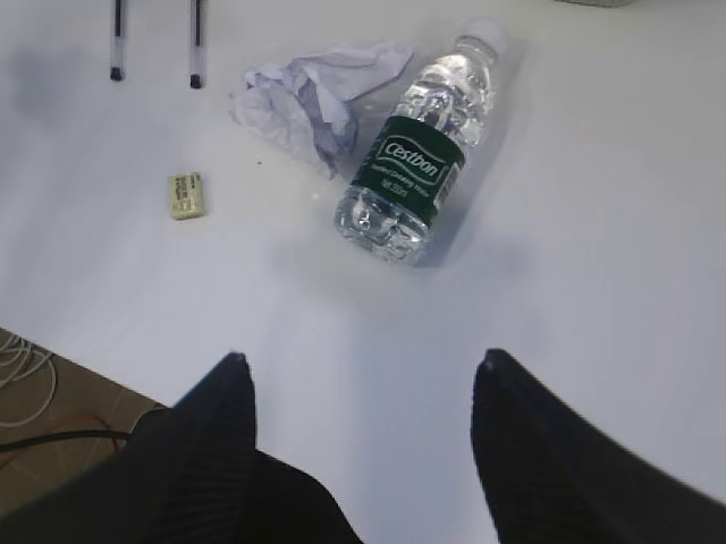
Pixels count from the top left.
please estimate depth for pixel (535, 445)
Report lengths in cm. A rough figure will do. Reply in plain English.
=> The distance between the lens and pixel (535, 445) is 8cm.
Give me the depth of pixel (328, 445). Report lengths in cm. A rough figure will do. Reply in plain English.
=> The z-distance from the camera to pixel (328, 445) is 37cm.
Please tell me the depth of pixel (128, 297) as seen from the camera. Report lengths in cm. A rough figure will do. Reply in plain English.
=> Looking through the camera, pixel (128, 297) is about 41cm away.
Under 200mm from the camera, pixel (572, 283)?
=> no
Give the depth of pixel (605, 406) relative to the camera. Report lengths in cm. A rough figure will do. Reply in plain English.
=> Pixel (605, 406) is at a depth of 35cm.
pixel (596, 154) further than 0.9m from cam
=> no
